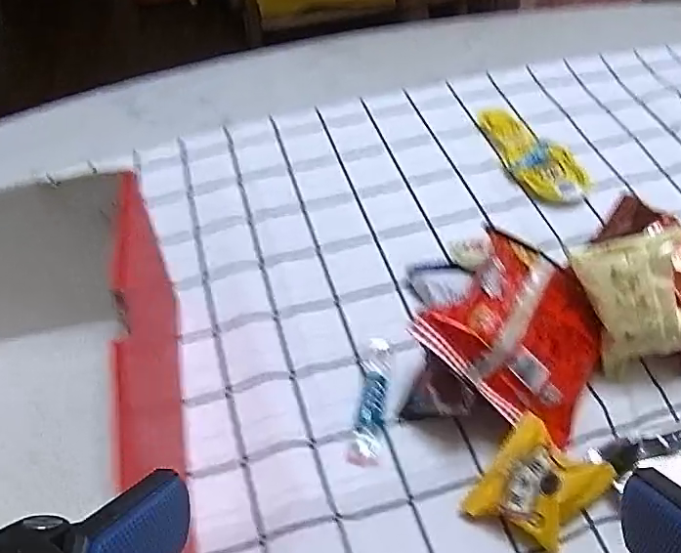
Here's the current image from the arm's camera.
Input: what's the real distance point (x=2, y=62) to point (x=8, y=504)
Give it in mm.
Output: about 2425 mm
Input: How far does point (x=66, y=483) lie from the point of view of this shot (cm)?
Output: about 35.5 cm
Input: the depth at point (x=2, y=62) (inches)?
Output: about 92.5 in
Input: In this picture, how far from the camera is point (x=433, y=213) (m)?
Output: about 0.483 m
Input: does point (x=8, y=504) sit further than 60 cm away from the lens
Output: no
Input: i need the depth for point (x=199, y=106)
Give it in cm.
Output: about 60.5 cm
